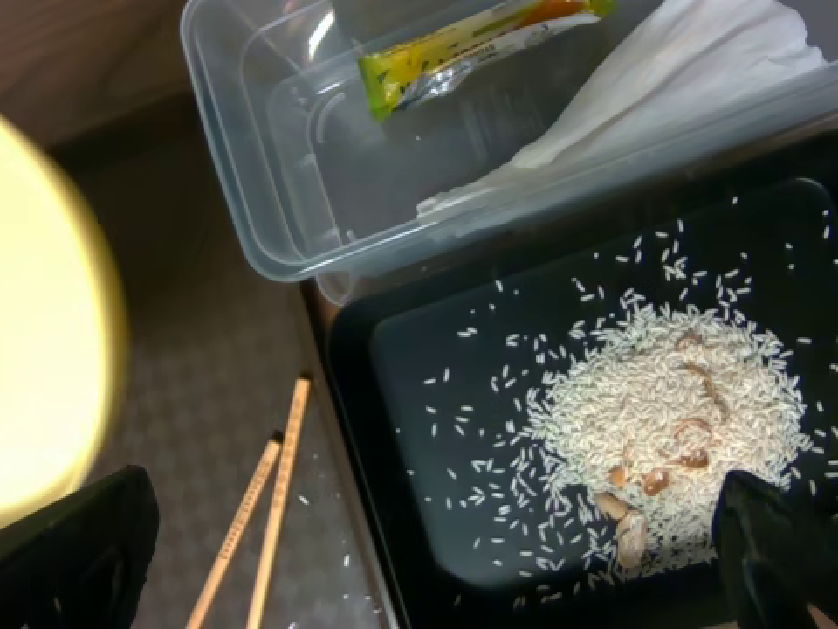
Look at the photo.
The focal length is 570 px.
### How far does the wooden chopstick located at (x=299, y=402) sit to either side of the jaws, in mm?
Left 74 millimeters.

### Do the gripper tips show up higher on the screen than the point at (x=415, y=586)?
Yes.

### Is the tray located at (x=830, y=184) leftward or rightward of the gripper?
Right.

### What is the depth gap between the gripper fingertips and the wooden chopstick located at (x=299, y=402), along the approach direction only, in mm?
198 millimeters.

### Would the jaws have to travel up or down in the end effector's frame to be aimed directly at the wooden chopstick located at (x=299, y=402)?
Down.

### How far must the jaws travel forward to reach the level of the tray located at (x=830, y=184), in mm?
207 millimeters.

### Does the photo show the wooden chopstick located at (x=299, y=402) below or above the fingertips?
Above.

